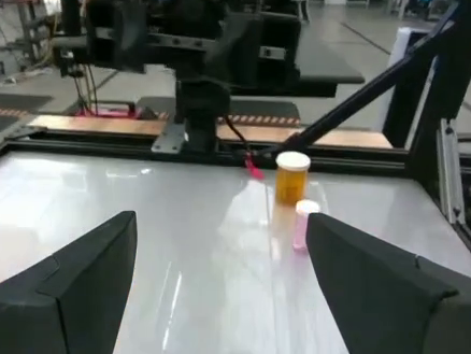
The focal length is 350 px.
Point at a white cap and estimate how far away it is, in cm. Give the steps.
Position in the image: (293, 160)
Endpoints: (276, 161), (310, 161)
Size in the image = 310 - 276 = 34 px
Real size ~ 4.6 cm
Depth = focal length * real size / size in the image = 350 * 4.6 / 34 = 47.4 cm
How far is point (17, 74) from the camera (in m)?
3.970
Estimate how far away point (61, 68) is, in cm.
95.3
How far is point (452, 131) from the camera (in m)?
0.509
